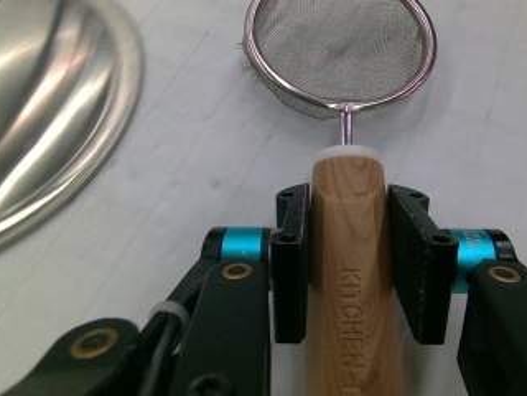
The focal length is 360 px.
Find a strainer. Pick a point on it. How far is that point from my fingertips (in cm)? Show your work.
Where the fingertips would meet: at (347, 218), depth ≈ 11.2 cm
Strainer: at (340, 56), depth ≈ 13.4 cm
Forward = object depth − fingertip depth = 13.4 − 11.2 = 2.2 cm
Right of the fingertips ≈ 0.0 cm
Down from the fingertips ≈ -5.9 cm
Distance = √(forward² + right² + down²) = √(2.2² + 0.0² + (-5.9)²) = 6.3 cm
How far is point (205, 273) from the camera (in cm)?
7.3
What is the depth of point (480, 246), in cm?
7.4
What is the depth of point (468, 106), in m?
0.136
